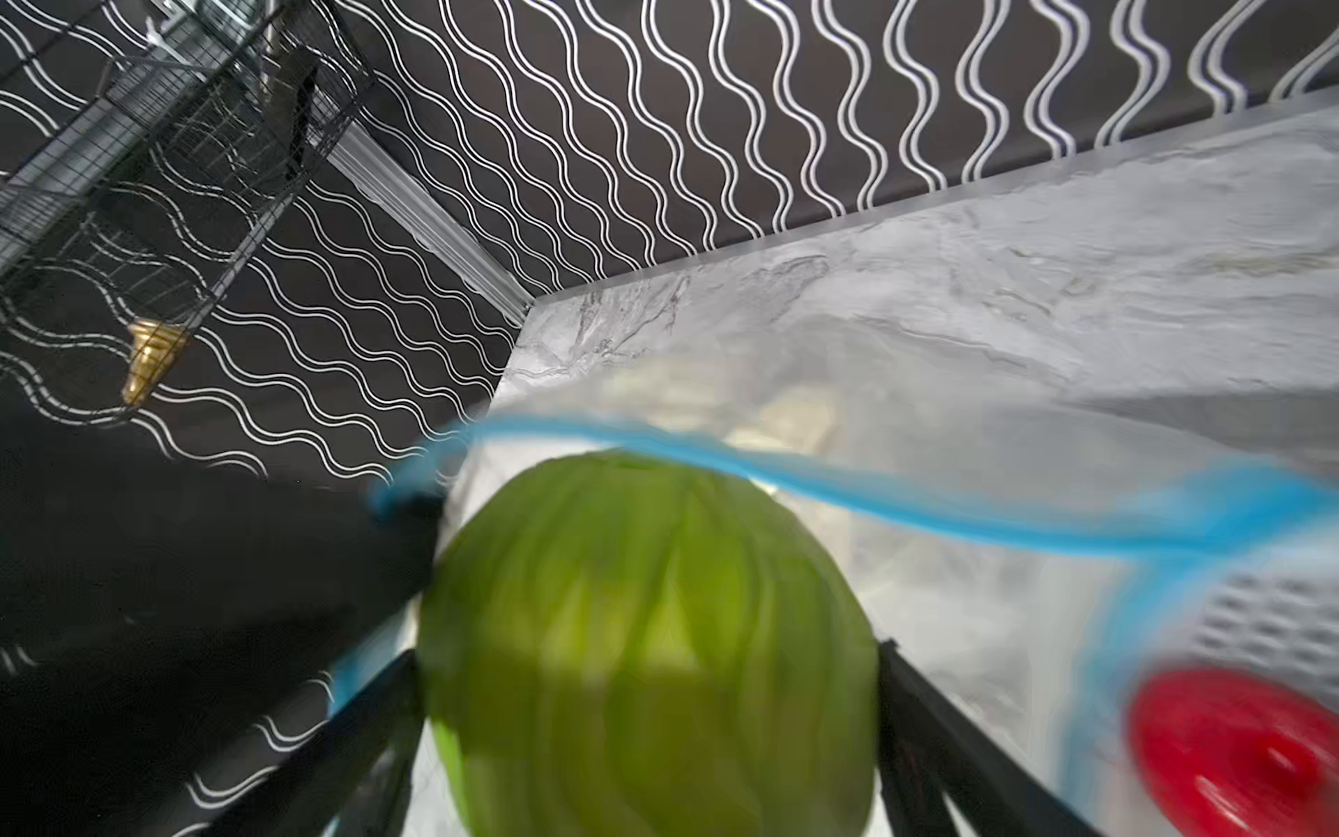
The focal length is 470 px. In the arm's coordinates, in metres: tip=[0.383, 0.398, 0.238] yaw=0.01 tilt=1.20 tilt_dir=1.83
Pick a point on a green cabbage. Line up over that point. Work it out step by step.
Green cabbage: at (648, 658)
Spot straight below the gripper: (640, 672)
Offset right in the picture ~ 0.016 m
Offset up in the picture ~ -0.003 m
Picture right, in the arm's axes = (cos(yaw), sin(yaw)) = (cos(0.01), sin(0.01)) = (1.000, 0.010)
Picture up, in the arm's axes = (-sin(yaw), cos(yaw)) = (-0.010, 1.000)
Move = offset right * picture right + offset up * picture up = 0.016 * (1.000, 0.010) + (-0.003) * (-0.010, 1.000) = (0.016, -0.003) m
Target = tip + move = (0.383, 0.398) + (0.016, -0.003) = (0.399, 0.395) m
Length of the move = sqrt(0.016**2 + (-0.003)**2) = 0.016 m
Lined up already (within 0.02 m)? 0.016 < 0.02, so yes
